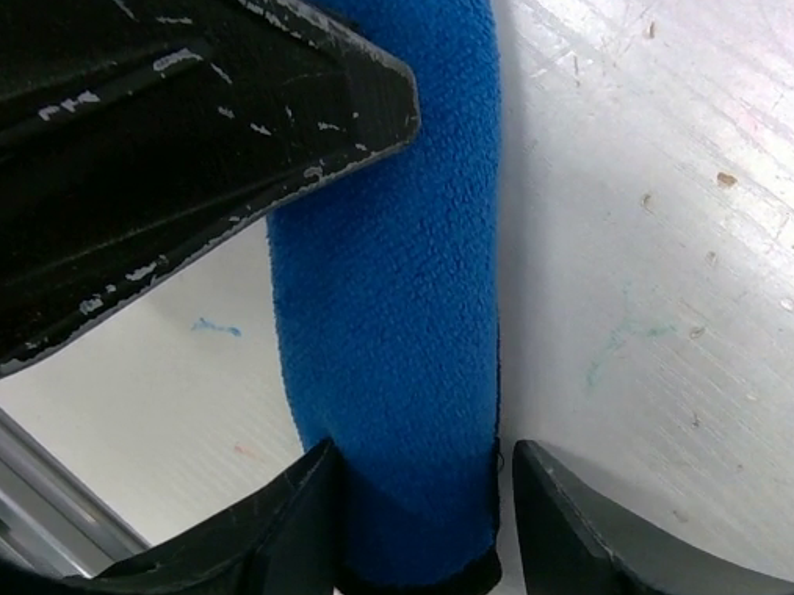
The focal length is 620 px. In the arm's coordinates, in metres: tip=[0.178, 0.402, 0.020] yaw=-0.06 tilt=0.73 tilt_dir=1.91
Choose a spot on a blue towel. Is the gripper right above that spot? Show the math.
Blue towel: at (382, 257)
Where the gripper would land: (429, 454)
Error right in the picture ≈ -0.002 m
Error up in the picture ≈ 0.048 m
Picture right, in the arm's axes = (cos(yaw), sin(yaw)) = (cos(-0.06), sin(-0.06)) = (0.998, -0.060)
Picture up, in the arm's axes = (-sin(yaw), cos(yaw)) = (0.060, 0.998)
Move = error right * picture right + error up * picture up = -0.002 * (0.998, -0.060) + 0.048 * (0.060, 0.998) = (0.001, 0.048) m
New position = tip + move = (0.178, 0.402) + (0.001, 0.048) = (0.179, 0.450) m
Length of the move = sqrt(0.001^2 + 0.048^2) = 0.048 m
Lined up (within 0.02 m)? 0.048 >= 0.02, so no
